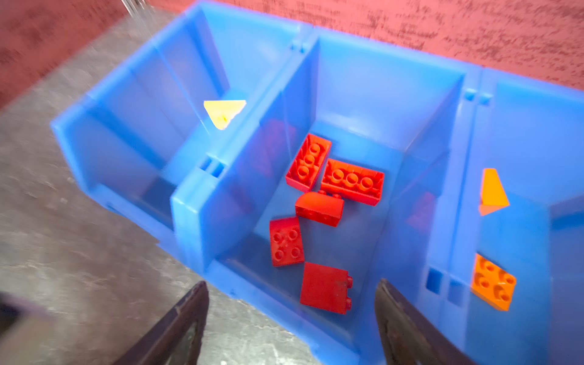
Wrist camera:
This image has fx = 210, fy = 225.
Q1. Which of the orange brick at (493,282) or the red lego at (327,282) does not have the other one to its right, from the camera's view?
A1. The orange brick

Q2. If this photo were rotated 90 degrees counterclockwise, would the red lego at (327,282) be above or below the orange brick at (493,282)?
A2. Below

